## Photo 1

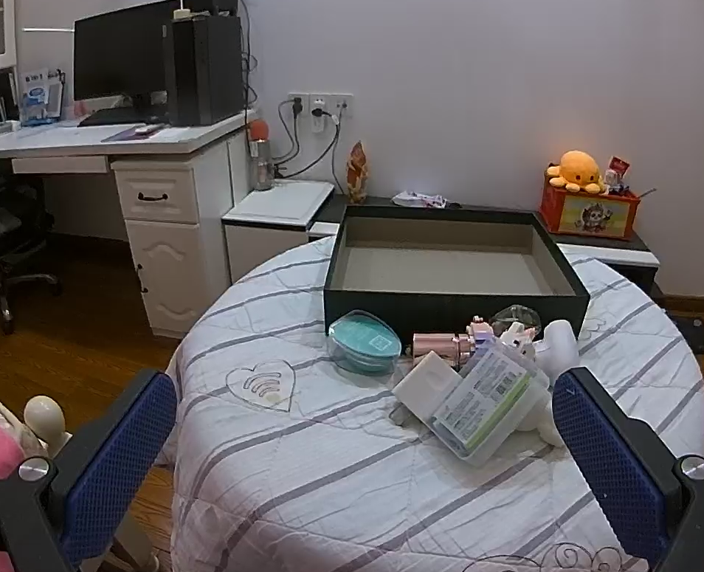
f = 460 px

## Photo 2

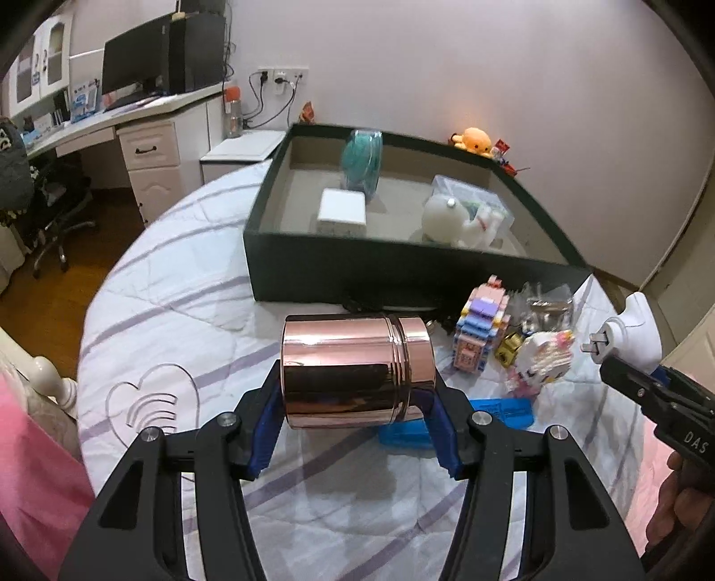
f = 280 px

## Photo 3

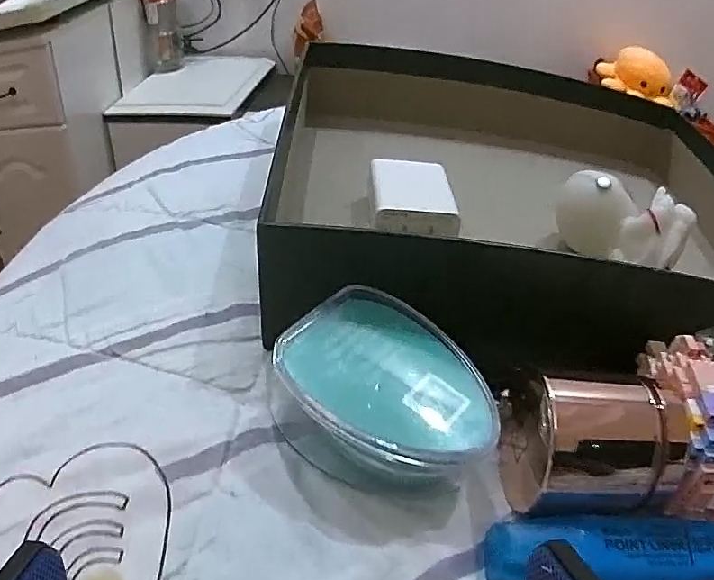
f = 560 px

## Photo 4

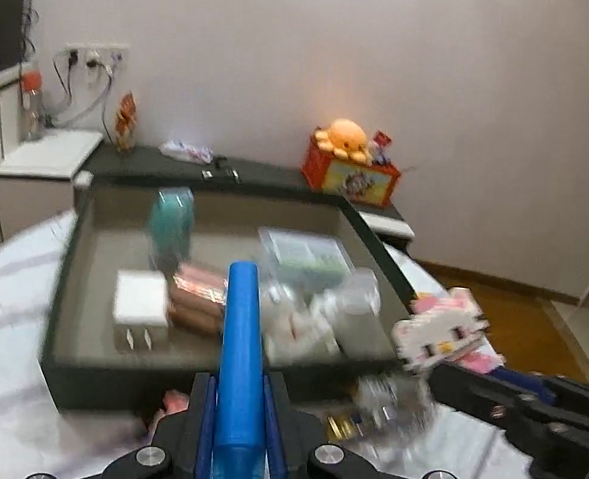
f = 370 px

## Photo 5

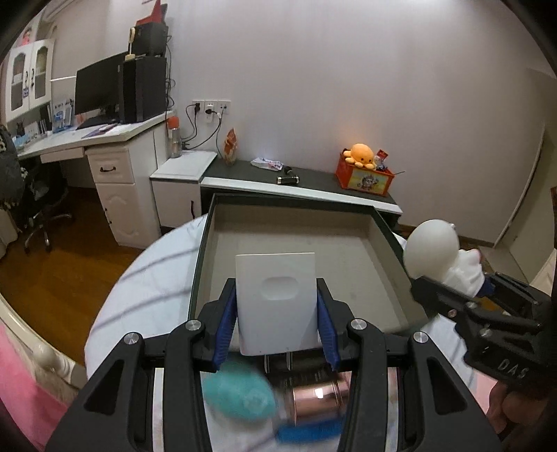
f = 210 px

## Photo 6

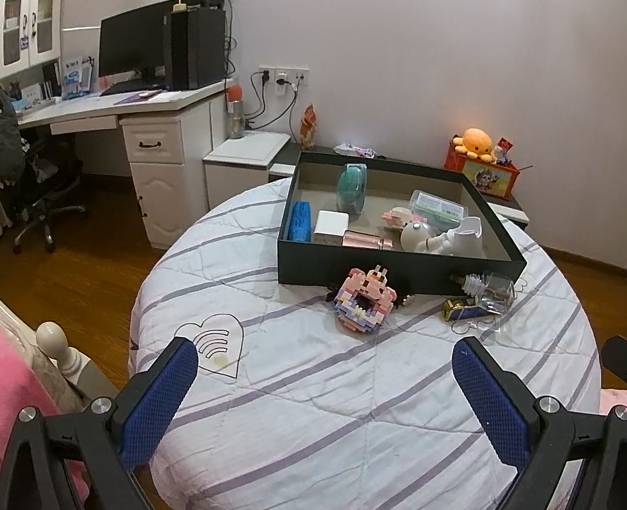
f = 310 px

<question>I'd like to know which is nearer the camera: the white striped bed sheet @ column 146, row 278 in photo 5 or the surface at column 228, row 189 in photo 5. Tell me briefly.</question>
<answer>The white striped bed sheet @ column 146, row 278 in photo 5 is nearer the lens.</answer>
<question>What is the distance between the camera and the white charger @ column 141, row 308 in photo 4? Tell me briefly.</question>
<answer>Approximately 24.3 centimetres.</answer>
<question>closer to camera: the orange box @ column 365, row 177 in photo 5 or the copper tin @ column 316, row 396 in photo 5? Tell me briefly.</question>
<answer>Pretty sure it's the copper tin.</answer>
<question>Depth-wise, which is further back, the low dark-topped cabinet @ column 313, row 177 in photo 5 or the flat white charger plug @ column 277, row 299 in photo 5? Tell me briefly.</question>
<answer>Farther: the low dark-topped cabinet</answer>
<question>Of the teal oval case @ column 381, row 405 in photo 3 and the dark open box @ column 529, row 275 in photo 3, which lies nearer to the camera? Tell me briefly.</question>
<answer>The teal oval case sits closer.</answer>
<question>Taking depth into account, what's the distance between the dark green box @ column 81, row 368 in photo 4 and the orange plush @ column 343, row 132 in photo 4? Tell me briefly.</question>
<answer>Somewhere around 122.6 centimetres.</answer>
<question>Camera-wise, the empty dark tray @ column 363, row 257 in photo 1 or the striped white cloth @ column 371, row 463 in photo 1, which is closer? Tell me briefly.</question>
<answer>The striped white cloth is closer.</answer>
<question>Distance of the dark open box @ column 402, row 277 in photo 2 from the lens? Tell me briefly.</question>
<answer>I'd estimate 16.5 centimetres.</answer>
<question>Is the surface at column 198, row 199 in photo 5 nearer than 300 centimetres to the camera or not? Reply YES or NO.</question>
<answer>YES</answer>
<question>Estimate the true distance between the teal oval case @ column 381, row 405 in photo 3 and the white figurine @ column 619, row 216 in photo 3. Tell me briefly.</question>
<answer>roughly 16.0 centimetres</answer>
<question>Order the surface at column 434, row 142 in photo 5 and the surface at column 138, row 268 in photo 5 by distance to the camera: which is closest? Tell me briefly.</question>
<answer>The surface at column 138, row 268 in photo 5, I think.</answer>
